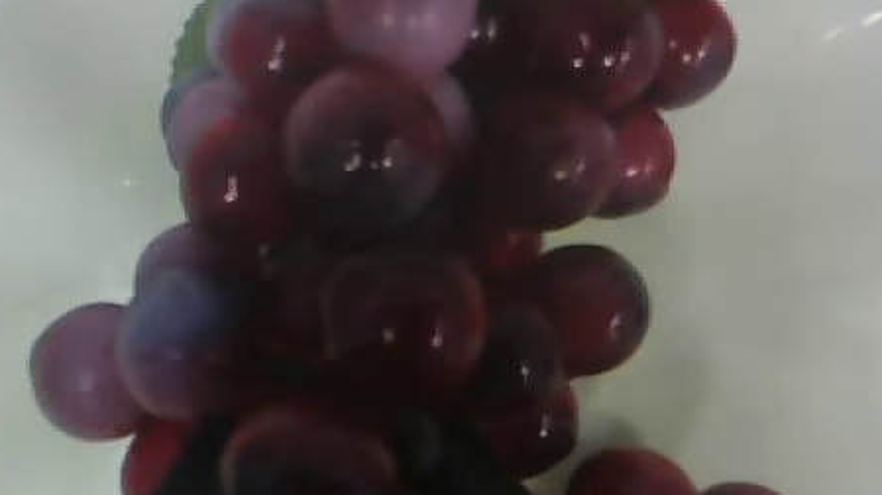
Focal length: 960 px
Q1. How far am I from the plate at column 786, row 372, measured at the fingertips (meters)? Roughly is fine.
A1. roughly 0.13 m

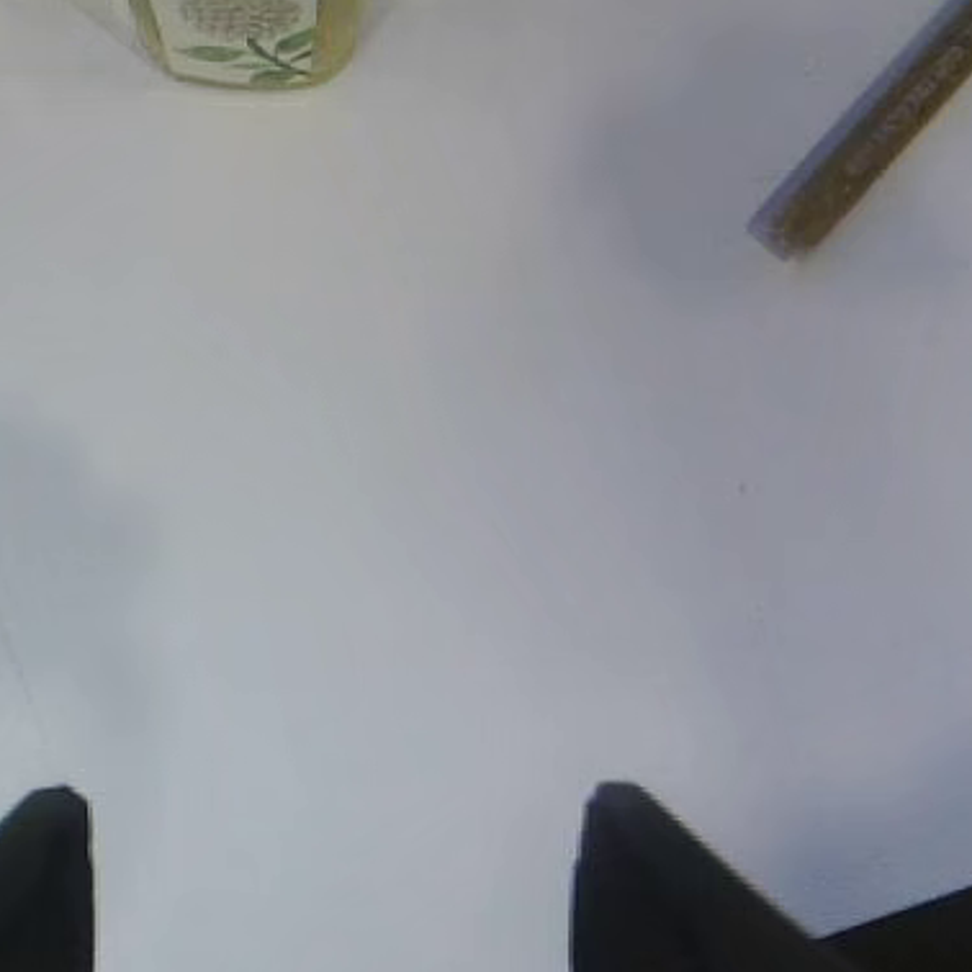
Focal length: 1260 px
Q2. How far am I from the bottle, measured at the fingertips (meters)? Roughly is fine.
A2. roughly 0.23 m

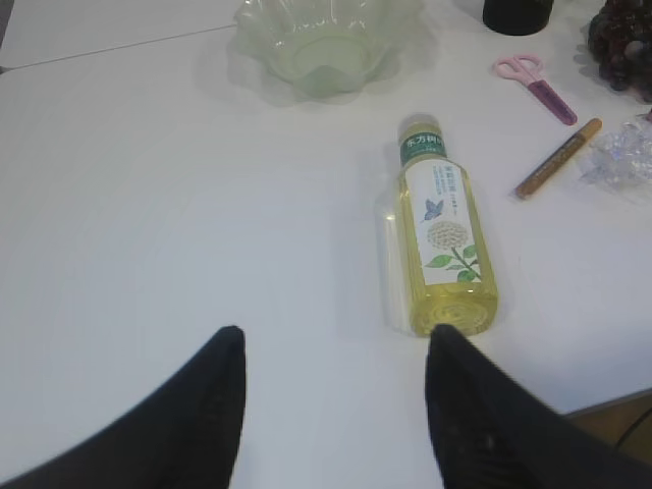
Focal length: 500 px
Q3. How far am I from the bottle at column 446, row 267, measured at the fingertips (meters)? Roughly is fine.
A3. roughly 0.23 m

